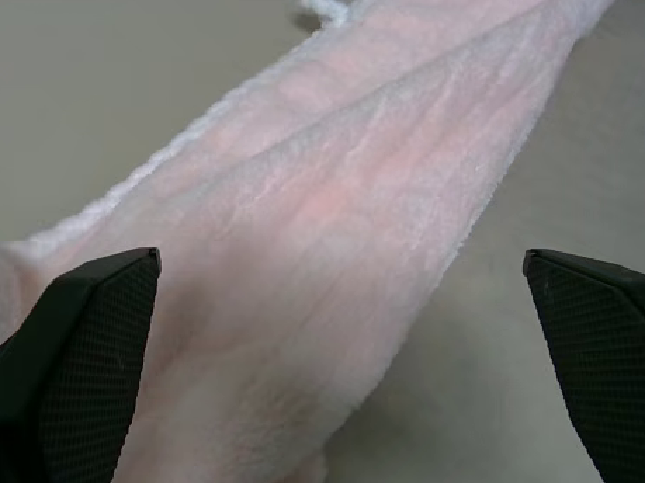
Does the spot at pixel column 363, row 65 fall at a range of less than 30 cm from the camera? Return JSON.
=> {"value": true}
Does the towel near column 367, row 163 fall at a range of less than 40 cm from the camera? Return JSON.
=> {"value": true}
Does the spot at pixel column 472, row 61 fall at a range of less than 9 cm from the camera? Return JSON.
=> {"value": false}
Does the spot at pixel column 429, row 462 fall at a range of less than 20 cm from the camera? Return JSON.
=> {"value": true}
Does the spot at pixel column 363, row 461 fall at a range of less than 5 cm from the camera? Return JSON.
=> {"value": false}
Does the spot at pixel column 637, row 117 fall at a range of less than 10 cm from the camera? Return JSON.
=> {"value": false}
